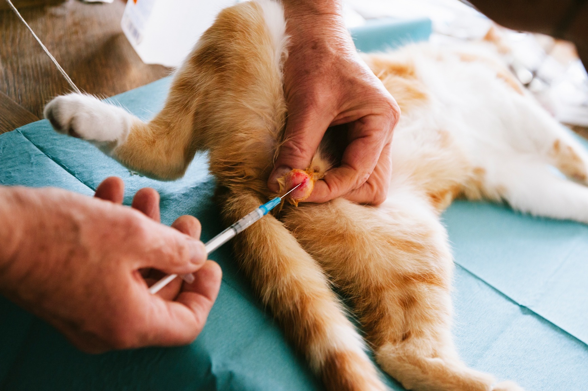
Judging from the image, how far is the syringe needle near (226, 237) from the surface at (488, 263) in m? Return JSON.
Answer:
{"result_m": 0.263}
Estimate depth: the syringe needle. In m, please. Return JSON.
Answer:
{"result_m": 0.272}
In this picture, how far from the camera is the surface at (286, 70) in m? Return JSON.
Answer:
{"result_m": 0.365}
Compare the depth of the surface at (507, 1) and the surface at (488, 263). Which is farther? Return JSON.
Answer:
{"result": "surface at (488, 263)"}
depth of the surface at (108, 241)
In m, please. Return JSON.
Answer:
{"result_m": 0.193}
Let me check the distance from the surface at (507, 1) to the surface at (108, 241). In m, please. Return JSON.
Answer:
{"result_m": 0.188}
